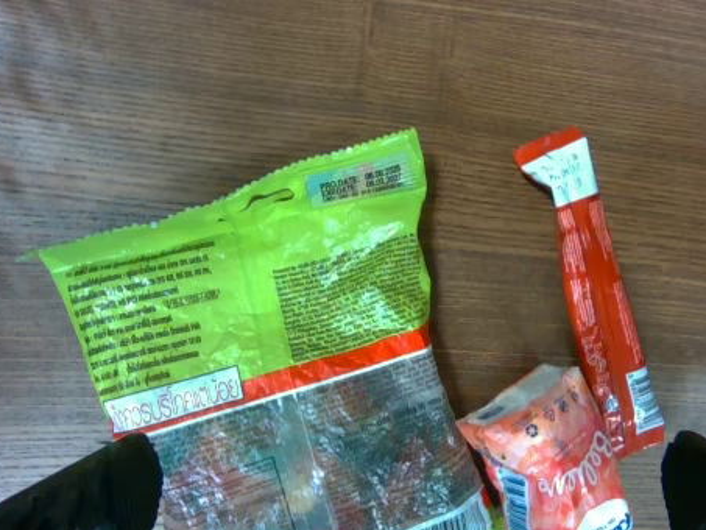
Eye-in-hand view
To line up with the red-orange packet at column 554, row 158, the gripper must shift right.
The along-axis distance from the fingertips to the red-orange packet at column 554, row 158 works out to 14.8 centimeters.
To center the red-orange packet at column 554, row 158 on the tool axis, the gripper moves 6.0 centimeters to the right and 2.4 centimeters up.
